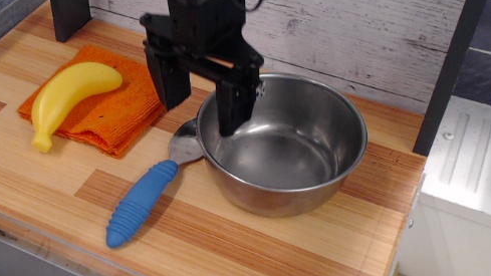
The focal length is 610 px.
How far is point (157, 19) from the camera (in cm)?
42.3
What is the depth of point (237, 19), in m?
0.405
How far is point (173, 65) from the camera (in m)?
0.438
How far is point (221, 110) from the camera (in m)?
0.406
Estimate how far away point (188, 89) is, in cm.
46.3
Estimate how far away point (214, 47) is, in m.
0.390
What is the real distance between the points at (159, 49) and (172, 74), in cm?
2.4
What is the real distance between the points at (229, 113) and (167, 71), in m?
0.063
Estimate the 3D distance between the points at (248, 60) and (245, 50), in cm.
1.1
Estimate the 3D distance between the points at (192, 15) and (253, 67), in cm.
5.0
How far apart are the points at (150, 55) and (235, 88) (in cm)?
7.4
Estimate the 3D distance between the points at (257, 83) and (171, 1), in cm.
7.5
